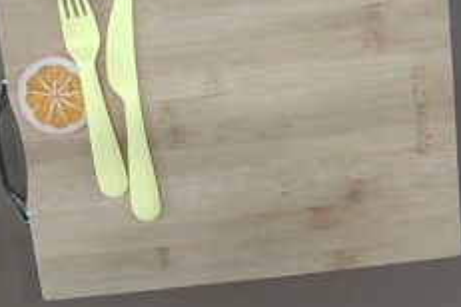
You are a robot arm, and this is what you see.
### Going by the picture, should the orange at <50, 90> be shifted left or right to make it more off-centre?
Left

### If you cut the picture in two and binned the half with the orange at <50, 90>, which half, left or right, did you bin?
Left

